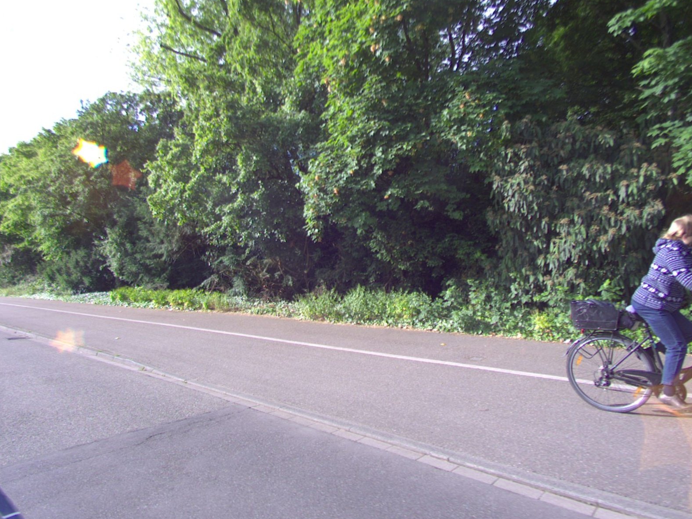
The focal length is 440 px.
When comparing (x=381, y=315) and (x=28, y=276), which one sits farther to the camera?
(x=28, y=276)

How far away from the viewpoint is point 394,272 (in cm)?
1059

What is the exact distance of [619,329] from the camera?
395 centimetres

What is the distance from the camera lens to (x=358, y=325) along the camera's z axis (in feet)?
32.2

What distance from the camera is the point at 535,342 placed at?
7.19m

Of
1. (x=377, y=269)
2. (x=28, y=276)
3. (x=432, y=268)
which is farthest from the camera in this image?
(x=28, y=276)

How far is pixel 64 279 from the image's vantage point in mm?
23543

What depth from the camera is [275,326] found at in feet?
35.8

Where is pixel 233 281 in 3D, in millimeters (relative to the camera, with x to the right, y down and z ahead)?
(-4045, 753, 15579)

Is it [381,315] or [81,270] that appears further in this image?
[81,270]

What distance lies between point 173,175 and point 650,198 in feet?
38.8

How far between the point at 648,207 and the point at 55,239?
91.1 feet

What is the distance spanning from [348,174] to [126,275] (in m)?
14.6

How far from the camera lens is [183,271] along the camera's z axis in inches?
778

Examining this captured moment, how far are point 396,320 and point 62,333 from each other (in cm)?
961

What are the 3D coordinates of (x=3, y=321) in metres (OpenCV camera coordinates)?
(-13.74, 2.42, 16.94)

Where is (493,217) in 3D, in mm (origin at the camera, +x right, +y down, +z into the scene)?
(2913, -813, 8856)

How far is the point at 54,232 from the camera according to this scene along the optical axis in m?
24.2

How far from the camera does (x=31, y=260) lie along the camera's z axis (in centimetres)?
3071

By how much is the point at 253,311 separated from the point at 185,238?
5385 millimetres

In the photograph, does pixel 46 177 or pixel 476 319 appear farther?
pixel 46 177

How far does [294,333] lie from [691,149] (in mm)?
7578

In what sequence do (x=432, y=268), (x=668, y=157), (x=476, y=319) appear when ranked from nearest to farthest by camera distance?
(x=668, y=157) < (x=476, y=319) < (x=432, y=268)
